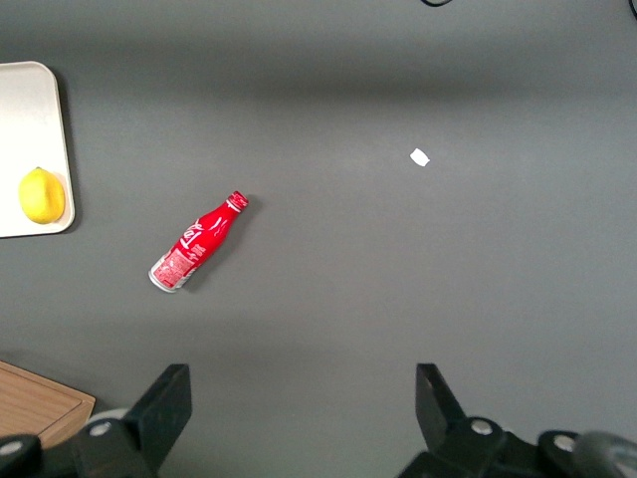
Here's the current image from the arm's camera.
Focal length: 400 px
Give me the range from the camera to the surface at [468, 255]. Answer in cm. Digits only.

59.4

I need to know if the surface at [266, 101] is closer than 100 centimetres to the camera.

yep

Along the viewing direction, how far away is the surface at [258, 87] in cm? Digits only.

56.7

How far apart, point to point, are the surface at [266, 101] and the surface at [442, 225] in cm? Digits only.

31.6

Less than 110 centimetres between the lens and the surface at [472, 359]?

yep

What distance is the surface at [349, 35] from the camera at in cm? Digits only.

56.1

